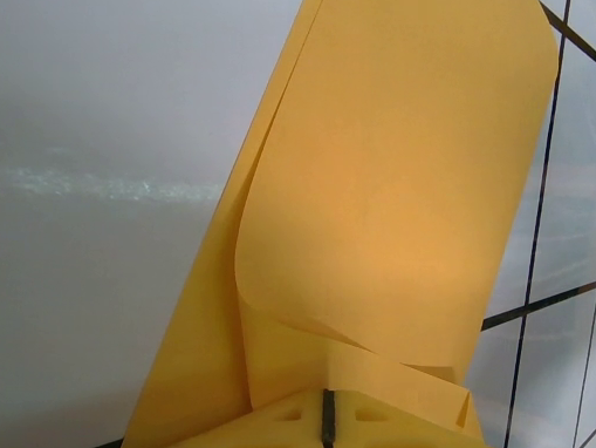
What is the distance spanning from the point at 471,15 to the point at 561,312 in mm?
142

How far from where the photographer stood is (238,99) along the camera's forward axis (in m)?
0.074

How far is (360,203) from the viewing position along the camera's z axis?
9.6 centimetres

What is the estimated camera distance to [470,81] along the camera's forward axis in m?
0.120

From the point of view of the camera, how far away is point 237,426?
74 mm

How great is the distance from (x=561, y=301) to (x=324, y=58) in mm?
168

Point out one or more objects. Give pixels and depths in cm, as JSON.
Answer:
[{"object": "paper", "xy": [395, 194], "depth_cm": 10.4}]

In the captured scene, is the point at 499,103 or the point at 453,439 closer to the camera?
the point at 453,439

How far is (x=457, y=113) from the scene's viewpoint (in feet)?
0.385

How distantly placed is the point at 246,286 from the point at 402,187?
1.81 inches

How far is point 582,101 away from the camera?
0.179 metres

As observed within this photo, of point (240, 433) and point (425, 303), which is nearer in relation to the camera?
point (240, 433)

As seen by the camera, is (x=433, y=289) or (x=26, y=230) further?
(x=433, y=289)

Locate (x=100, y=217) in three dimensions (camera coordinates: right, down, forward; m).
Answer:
(-0.026, -0.001, 0.062)

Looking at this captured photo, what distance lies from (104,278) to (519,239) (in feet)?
0.448

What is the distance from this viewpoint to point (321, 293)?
3.61 inches

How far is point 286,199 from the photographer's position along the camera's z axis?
0.083m

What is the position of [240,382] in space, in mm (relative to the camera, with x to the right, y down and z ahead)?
(-10, 28, 81)
